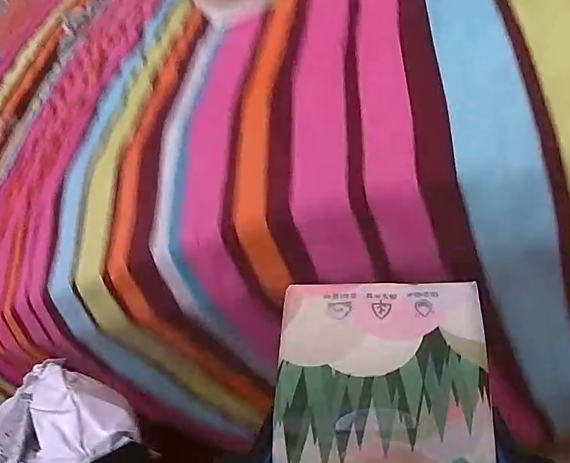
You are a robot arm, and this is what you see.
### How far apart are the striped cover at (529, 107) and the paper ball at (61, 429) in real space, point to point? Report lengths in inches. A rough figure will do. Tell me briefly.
About 9 inches apart.

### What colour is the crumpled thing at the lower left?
It is white.

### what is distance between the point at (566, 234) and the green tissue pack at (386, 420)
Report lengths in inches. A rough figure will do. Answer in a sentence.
They're about 4 inches apart.

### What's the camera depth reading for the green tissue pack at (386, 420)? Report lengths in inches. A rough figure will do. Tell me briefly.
Roughly 4 inches from the viewpoint.

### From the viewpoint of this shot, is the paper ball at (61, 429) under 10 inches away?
yep

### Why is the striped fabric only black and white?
It isn't black and white; its stripes are many colours, including pink, orange and light blue.

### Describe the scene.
A brightly striped cloth covers most of the view and drapes over an edge. A pack with a green, white and pink printed design is at the bottom, and a crumpled white item lies at the lower left.

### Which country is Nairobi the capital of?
Kenya

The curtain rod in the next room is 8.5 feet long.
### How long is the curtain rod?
The curtain rod is 8.5 feet long.

